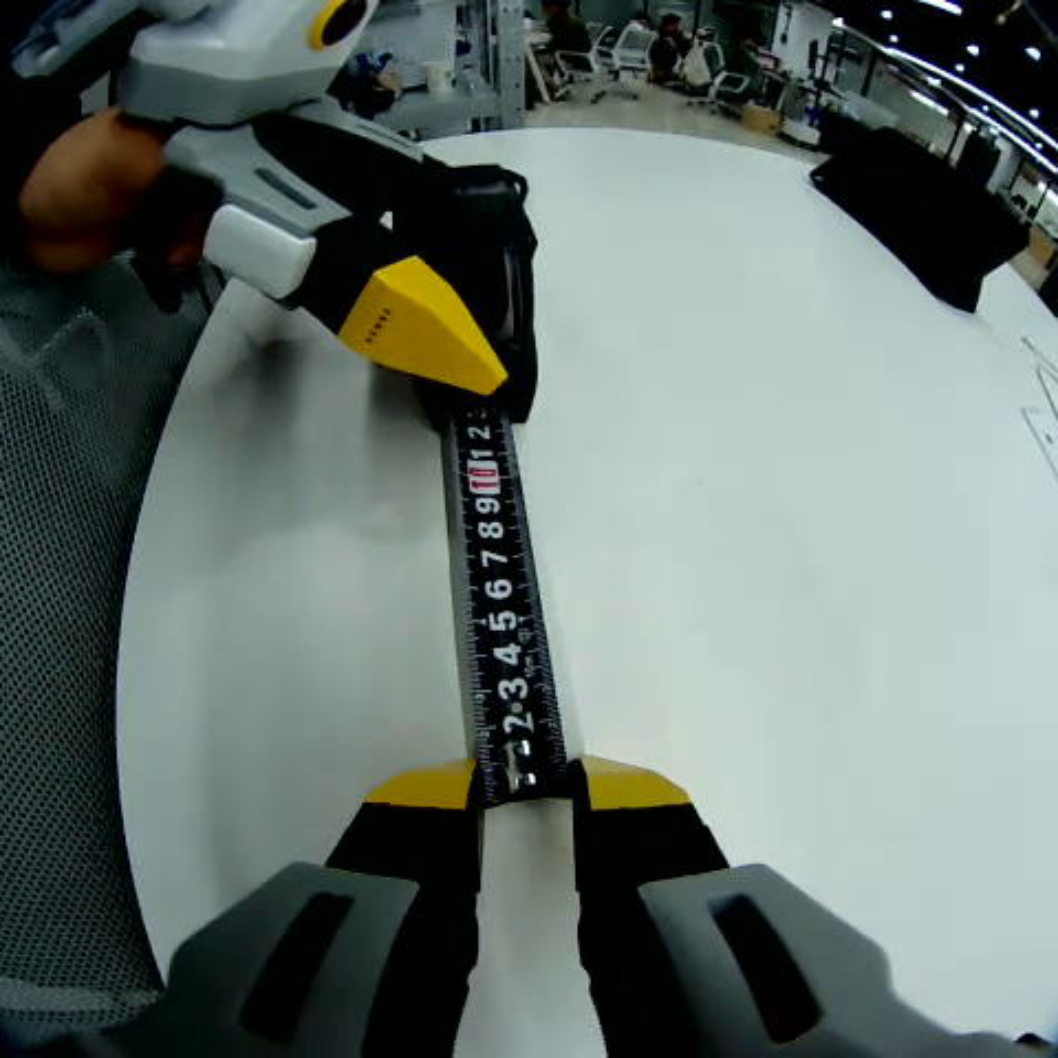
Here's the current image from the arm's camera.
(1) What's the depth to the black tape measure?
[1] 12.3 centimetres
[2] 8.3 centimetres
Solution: 1
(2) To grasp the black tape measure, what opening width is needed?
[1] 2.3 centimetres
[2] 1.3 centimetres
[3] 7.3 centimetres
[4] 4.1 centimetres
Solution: 1
